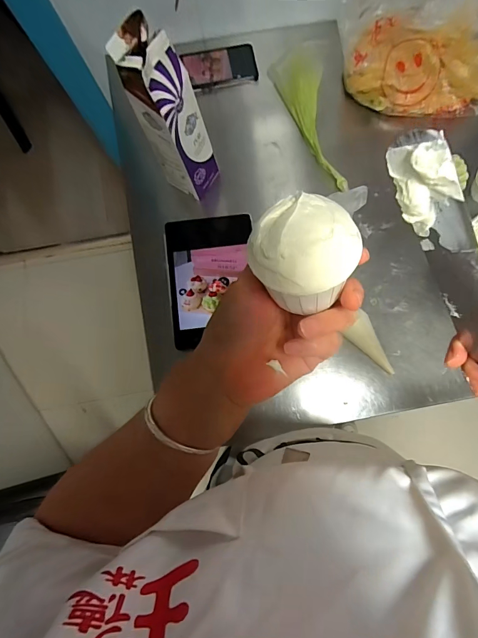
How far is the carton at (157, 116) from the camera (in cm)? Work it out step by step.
Opposite edges: (124, 19), (209, 189)
True span ≈ 28.3 cm
Apparent span = sqrt((209 - 124)^2 + (189 - 19)^2) = 190 px
Focal length ≈ 350 px
Depth = focal length * true span / apparent span = 350 * 28.3 / 190 = 52.1 cm
